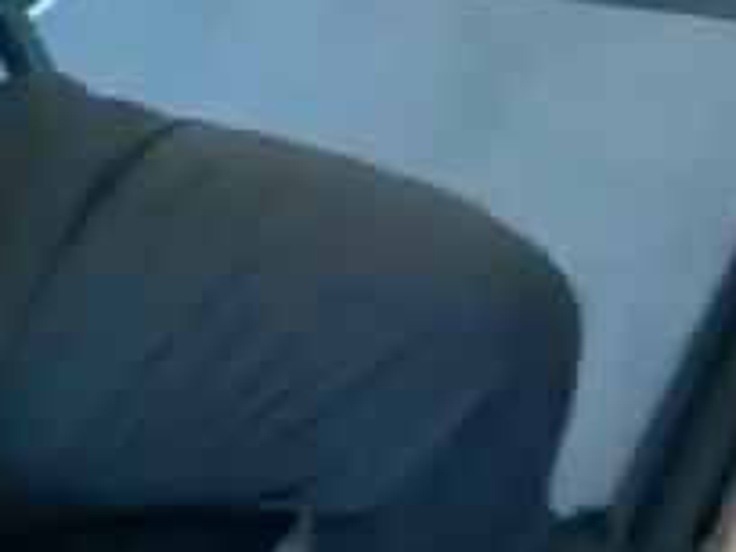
Of the two, point column 636, row 128 and point column 640, row 478, which one is farther back? point column 636, row 128
Find the distance between point column 539, row 156 and the camera. 45.4 inches
Tell me if point column 716, row 358 is farther away than point column 528, row 182. (Y/N) N
